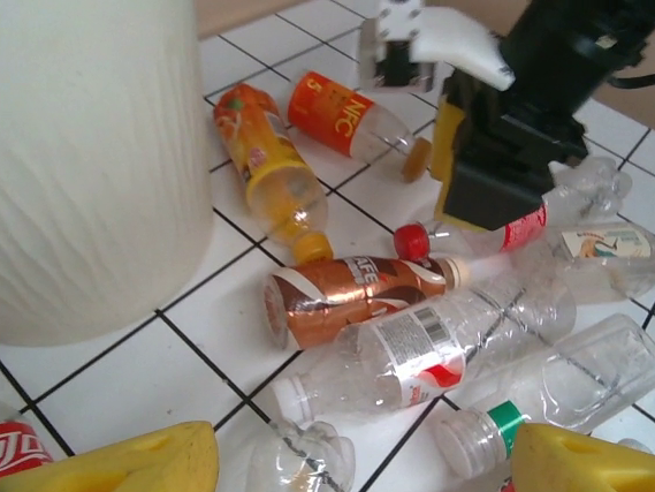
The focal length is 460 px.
For the slowest grab of the pink-labelled bottle seen at (588, 192), should the gripper parked at the right or left edge of the picture be used?
Answer:
Left
Does hugging the left side of the frame give less or more clearance from the pink-labelled bottle seen at (588, 192) than hugging the right side?
Answer:
More
